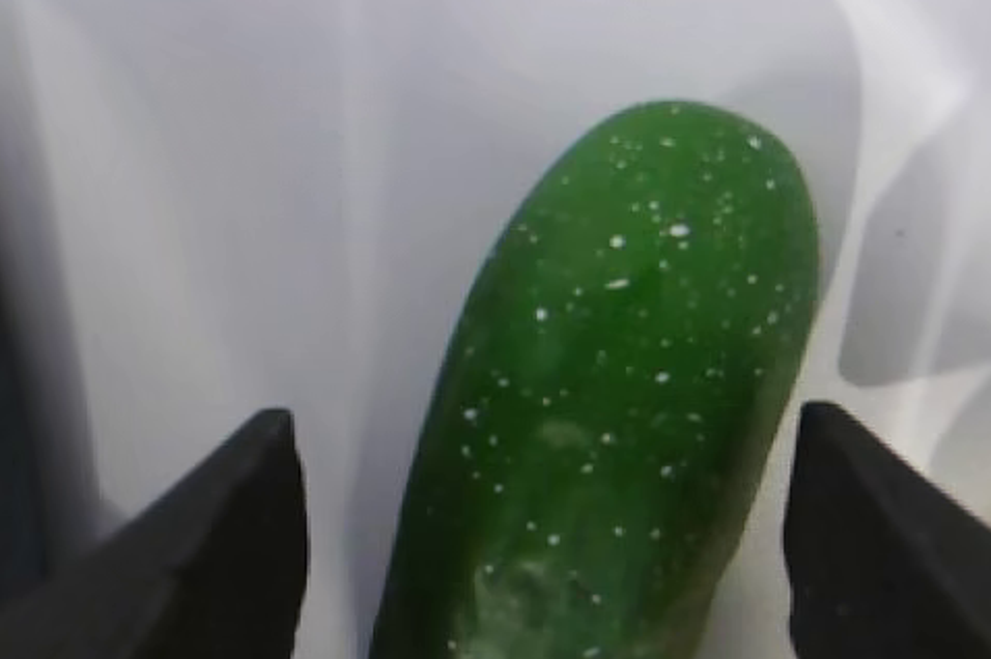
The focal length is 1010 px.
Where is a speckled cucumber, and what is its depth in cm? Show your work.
Pixel: (608, 488)
Edges: (428, 415), (743, 526)
Span in pixels = sqrt((743 - 428)**2 + (526 - 415)**2) = 334 px
Physical span ~ 4.2 cm
Depth = focal length * physical span / span in pixels = 1010 * 4.2 / 334 = 12.7 cm
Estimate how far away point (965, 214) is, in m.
0.128
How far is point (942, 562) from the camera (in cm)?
8.5
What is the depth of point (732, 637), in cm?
15.5
